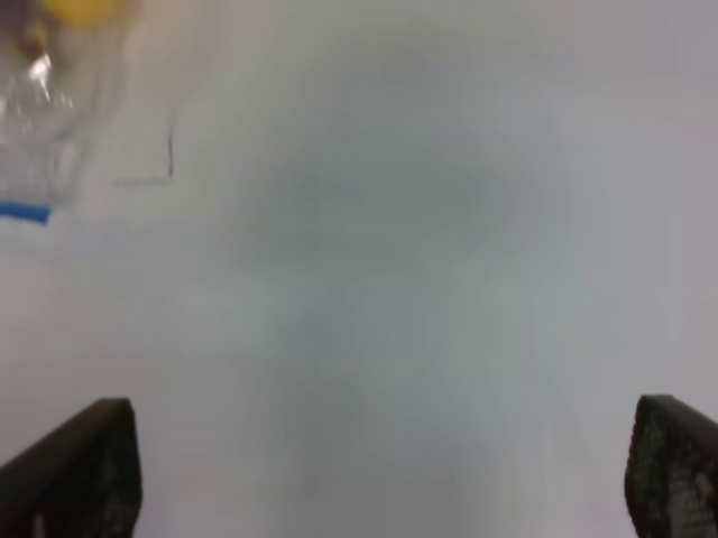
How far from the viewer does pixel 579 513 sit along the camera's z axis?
0.323m

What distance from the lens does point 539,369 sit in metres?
0.356

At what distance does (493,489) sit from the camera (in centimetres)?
33.2

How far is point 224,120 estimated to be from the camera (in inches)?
17.24

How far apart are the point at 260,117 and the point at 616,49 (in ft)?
0.768

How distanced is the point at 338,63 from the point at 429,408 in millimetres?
239

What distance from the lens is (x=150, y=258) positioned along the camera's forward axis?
400mm

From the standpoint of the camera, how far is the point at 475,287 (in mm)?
378

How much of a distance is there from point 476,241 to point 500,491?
138 mm

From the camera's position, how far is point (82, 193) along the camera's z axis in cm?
42.2

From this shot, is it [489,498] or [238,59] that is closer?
[489,498]

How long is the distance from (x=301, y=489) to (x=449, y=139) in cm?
22.5

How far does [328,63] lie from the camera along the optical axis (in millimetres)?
452

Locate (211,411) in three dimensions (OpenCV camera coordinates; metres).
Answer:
(-0.077, 0.073, 0.358)

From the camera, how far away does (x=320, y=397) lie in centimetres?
35.7

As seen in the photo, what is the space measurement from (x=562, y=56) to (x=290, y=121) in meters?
0.182

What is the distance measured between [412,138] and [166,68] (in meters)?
0.175

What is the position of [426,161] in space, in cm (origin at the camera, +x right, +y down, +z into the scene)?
(4.3, -6.9, 41.5)

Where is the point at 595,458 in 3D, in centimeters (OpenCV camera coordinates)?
(3.8, 3.0, 10.8)
